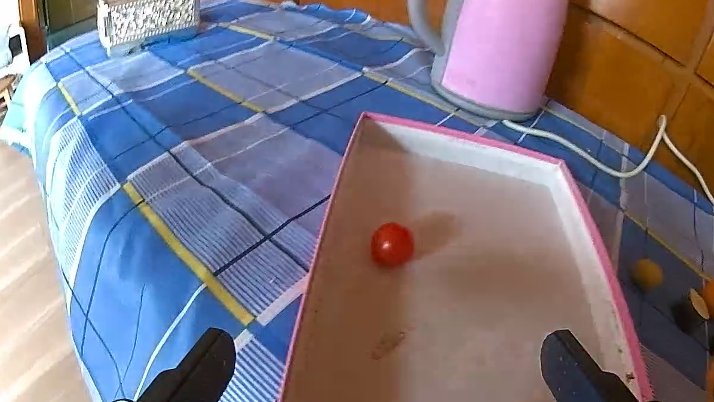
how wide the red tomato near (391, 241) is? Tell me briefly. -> Approximately 0.024 m.
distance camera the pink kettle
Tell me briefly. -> Depth: 0.311 m.
